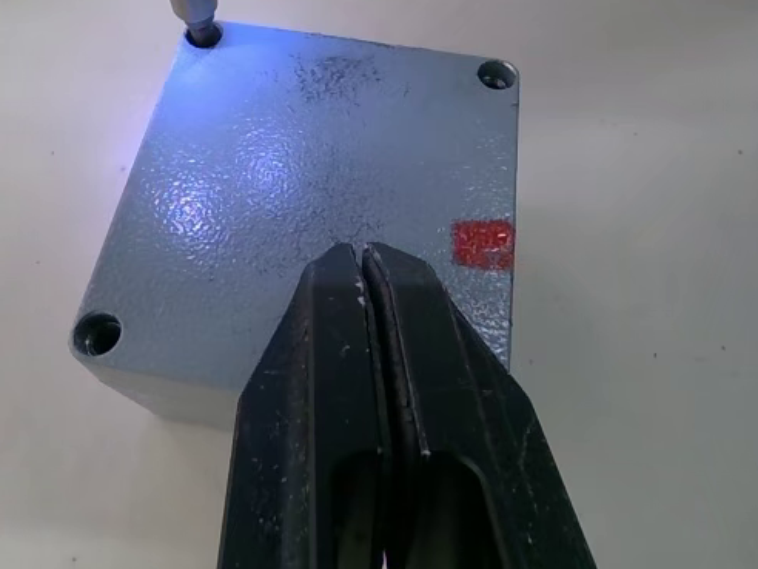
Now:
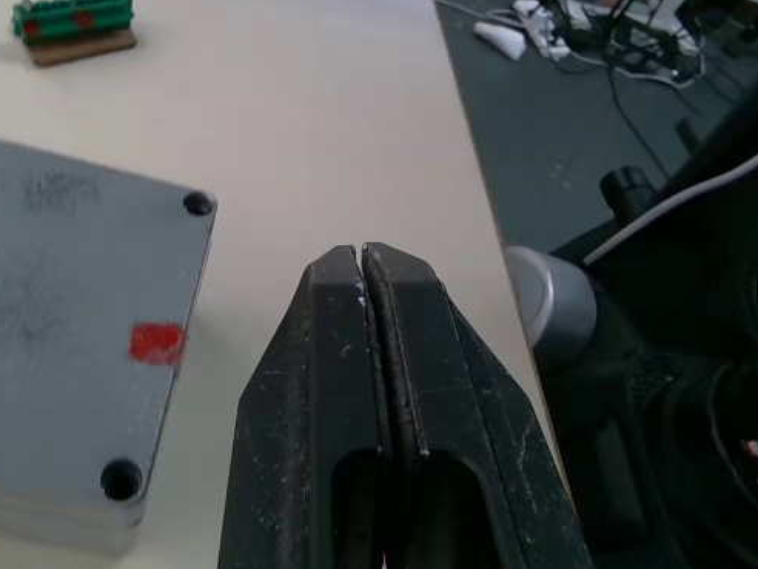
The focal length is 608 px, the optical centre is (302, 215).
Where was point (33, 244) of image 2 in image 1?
[321, 140]
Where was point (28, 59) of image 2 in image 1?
out of view
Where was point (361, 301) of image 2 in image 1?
on the gripper
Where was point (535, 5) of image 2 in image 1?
out of view
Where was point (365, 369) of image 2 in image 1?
on the gripper
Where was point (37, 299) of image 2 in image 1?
[340, 202]
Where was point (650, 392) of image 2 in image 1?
out of view
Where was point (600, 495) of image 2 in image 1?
out of view
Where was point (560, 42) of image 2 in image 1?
out of view
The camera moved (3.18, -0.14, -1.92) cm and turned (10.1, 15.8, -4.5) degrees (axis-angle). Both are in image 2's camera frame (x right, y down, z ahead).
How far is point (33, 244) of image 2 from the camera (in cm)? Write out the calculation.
Match in image 1: (321, 140)
Lens distortion: small
Corrected for the turn = (321, 140) rotated by (-10.1, -15.8, 4.5) degrees = (152, 243)
Parallax in x = 152 - 33 = 119 px
Pixels from centre = 152 - 302 = -150 px
Depth = (focal length × move right - pixels from centre × move ahead) / parallax = (608 × 3.18 - (-150) × (-1.92)) / 119 = (1933.44 - 288) / 119 = 1645.44 / 119 = 13.8 cm
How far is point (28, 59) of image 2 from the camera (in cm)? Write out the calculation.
Match in image 1: out of view, so can't triangulate
Depth ≈ 25.1 cm
